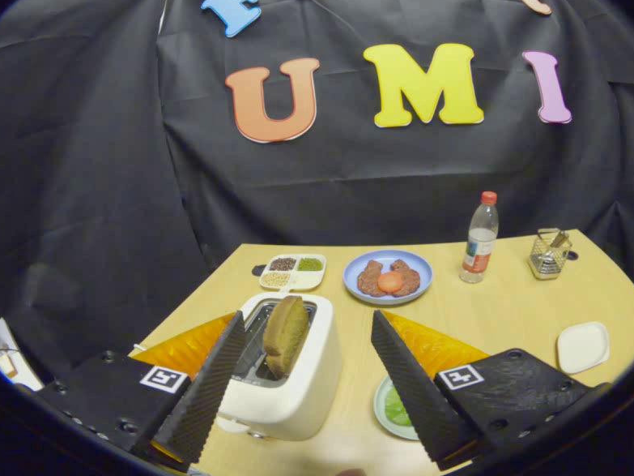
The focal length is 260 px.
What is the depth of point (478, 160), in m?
0.712
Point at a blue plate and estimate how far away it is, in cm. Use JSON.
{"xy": [388, 276], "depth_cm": 55.8}
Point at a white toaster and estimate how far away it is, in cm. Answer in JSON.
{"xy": [291, 392], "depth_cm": 17.6}
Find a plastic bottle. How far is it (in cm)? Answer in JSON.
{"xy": [479, 238], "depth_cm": 45.9}
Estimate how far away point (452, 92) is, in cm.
66.8
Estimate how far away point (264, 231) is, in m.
0.959
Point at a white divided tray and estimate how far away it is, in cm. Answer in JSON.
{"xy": [292, 272], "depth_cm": 64.6}
